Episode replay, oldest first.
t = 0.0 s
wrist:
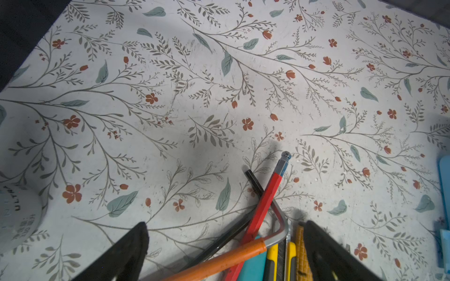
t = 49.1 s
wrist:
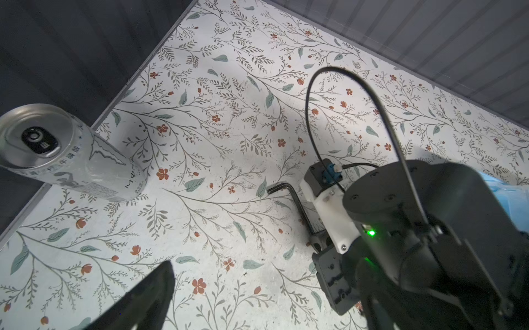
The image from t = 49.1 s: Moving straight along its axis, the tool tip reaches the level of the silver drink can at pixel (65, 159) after 8cm.
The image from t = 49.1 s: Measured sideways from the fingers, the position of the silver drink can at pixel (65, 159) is 16cm left.
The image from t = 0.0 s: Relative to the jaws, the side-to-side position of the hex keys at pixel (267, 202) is 5cm right.
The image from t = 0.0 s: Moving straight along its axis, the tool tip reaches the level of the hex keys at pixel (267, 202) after 6cm.
